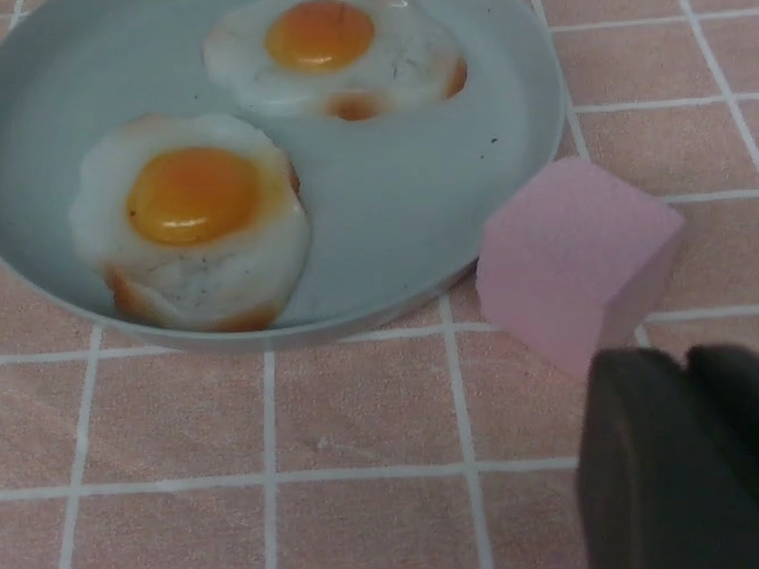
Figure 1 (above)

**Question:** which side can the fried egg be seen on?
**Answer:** left

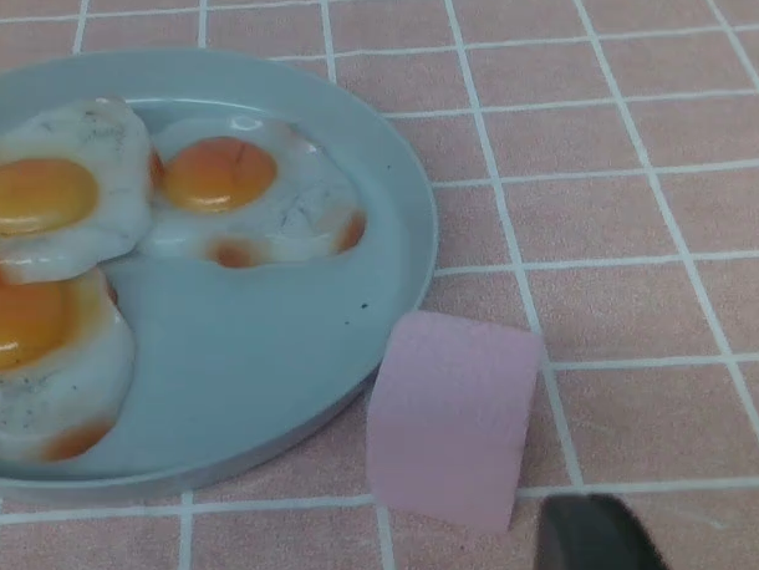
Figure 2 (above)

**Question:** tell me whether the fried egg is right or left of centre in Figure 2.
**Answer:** left

